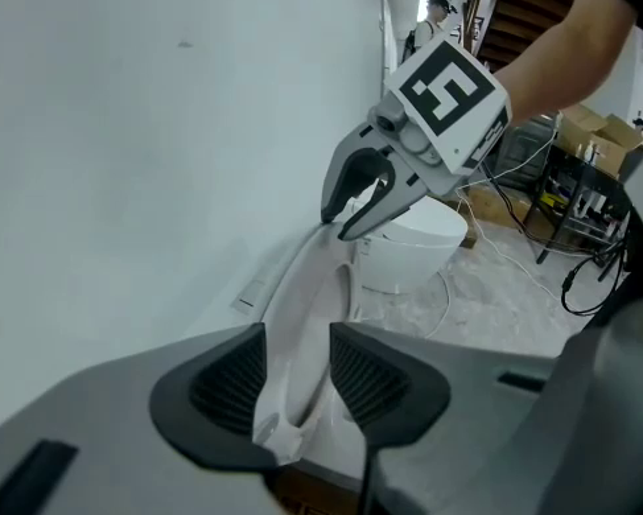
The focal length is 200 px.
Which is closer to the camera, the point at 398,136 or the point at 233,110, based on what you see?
the point at 398,136

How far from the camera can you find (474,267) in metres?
1.145

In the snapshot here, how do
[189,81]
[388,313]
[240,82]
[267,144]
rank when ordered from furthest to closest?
[388,313], [267,144], [240,82], [189,81]

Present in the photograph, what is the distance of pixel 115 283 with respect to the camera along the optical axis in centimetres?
18.7

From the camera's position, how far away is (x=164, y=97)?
16.4cm

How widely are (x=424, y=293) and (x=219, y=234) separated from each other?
1082mm

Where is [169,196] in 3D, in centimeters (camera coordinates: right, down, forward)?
(-22.2, -8.6, 23.3)

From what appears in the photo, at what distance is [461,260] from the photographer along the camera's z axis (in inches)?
47.03

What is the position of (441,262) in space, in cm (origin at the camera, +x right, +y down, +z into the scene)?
(57.8, 3.3, 90.5)

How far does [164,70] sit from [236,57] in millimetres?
161

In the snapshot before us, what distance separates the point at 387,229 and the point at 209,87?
2.504ft

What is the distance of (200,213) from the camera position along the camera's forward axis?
0.970 ft

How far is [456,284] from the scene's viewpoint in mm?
1082

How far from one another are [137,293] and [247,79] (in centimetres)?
43.2

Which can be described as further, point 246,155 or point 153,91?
point 246,155

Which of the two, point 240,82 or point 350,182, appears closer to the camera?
point 350,182

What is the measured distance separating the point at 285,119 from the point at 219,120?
237mm

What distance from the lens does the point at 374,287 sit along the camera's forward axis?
3.588 feet

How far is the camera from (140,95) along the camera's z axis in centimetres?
13.5

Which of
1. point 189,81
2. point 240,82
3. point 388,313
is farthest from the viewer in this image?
point 388,313

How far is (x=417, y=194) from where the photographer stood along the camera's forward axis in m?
0.165

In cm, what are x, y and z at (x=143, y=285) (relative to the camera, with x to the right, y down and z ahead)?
(-25.9, 5.1, 22.8)

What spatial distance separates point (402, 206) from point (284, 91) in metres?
0.466
